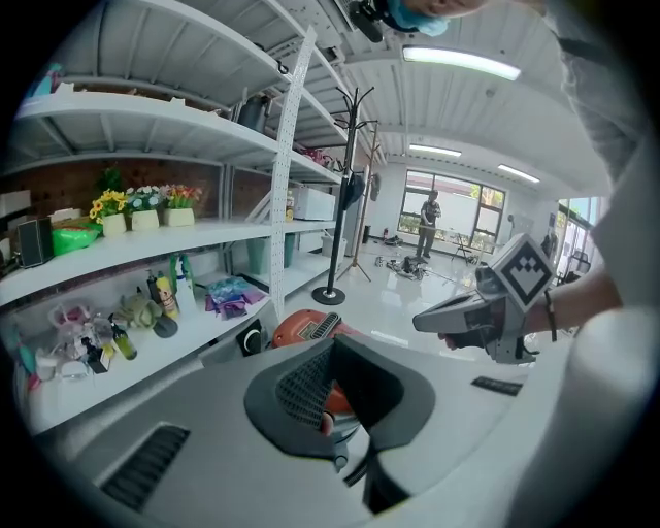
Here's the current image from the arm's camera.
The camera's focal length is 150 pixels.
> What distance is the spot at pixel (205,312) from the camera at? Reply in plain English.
Its depth is about 64 centimeters.
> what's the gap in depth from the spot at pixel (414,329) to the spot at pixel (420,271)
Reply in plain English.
My estimate is 94 centimeters.
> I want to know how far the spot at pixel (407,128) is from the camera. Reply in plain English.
It's about 230 centimeters away.
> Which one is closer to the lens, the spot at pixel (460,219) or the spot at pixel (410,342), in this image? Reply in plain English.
The spot at pixel (410,342) is nearer the lens.
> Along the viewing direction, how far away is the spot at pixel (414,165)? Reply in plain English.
The depth is 407 centimeters.
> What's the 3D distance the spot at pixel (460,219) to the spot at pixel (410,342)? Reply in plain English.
522 centimeters or so.
